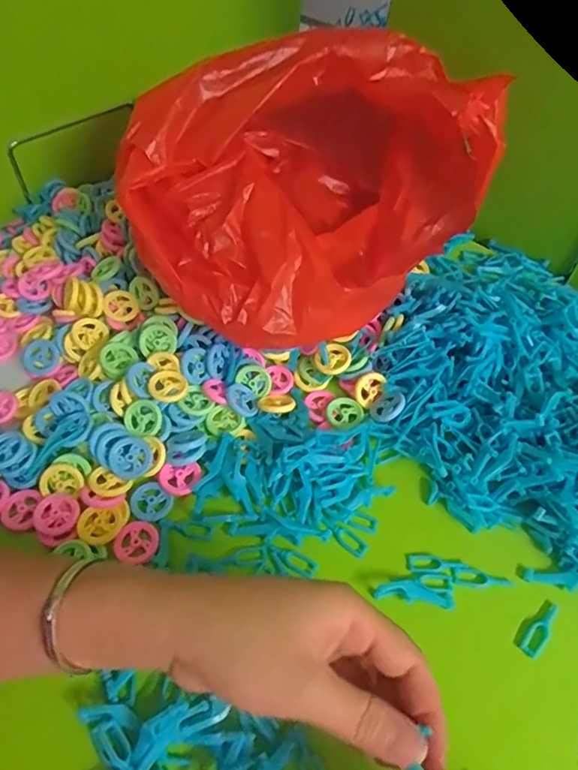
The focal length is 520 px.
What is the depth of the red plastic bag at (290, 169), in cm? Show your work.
Opposite edges: (115, 156), (501, 156)
Actual size ~ 30.5 cm
Apparent size = 501 - 115 = 386 px
Depth = focal length * actual size / apparent size = 520 * 30.5 / 386 = 41.1 cm
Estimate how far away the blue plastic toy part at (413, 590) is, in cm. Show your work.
Opposite edges: (372, 590), (454, 601)
Actual size ~ 5.3 cm
Apparent size = sqrt((454 - 372)**2 + (601 - 590)**2) = 83 px
Depth = focal length * actual size / apparent size = 520 * 5.3 / 83 = 33.2 cm
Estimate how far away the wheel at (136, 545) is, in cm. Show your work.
Opposite edges: (112, 543), (159, 543)
Actual size ~ 3.1 cm
Apparent size = 159 - 112 = 47 px
Depth = focal length * actual size / apparent size = 520 * 3.1 / 47 = 34.3 cm
